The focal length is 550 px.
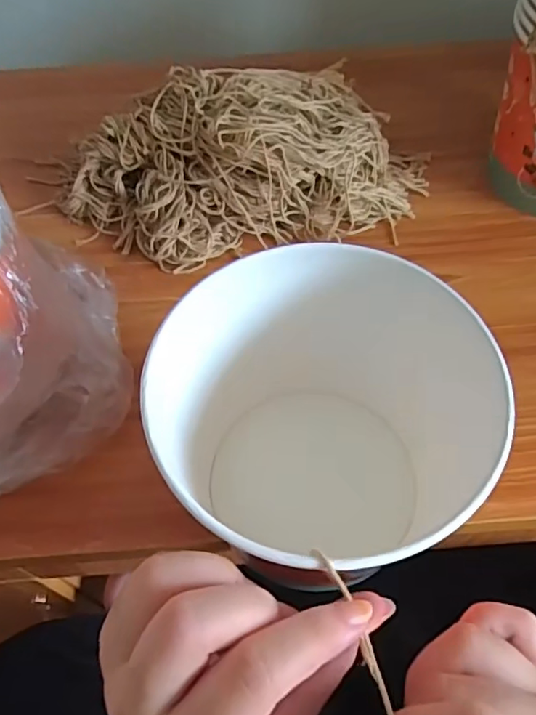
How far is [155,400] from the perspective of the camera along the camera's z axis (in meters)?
0.25

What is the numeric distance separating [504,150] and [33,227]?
0.41 metres

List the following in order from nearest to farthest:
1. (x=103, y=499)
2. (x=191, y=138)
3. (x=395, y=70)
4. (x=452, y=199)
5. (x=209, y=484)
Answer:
(x=209, y=484), (x=103, y=499), (x=191, y=138), (x=452, y=199), (x=395, y=70)

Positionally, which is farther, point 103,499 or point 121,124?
point 121,124

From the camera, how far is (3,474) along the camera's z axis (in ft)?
1.14

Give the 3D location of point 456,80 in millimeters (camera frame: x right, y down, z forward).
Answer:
(240, -352, 705)

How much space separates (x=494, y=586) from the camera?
47.7cm

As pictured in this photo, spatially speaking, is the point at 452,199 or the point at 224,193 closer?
the point at 224,193

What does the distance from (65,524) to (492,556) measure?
0.37 m

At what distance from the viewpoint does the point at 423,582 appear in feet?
1.57

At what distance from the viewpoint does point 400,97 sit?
74.7 cm

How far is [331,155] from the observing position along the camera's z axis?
44.9 centimetres

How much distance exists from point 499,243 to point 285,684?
1.313 ft

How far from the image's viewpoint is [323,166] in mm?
448

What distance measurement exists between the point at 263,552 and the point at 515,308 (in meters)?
0.32

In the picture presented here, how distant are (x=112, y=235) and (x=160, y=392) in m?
0.27

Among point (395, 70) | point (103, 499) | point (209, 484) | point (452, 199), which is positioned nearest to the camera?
point (209, 484)

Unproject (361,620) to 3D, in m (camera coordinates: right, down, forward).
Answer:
(0.032, 0.090, 0.190)

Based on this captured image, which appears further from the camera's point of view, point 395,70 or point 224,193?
point 395,70

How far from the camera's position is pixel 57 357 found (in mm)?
346

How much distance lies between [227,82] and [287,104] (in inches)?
1.98

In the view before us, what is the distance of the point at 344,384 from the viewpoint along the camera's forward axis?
0.34 m

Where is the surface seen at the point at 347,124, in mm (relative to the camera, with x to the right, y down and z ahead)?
(65, -190, 454)
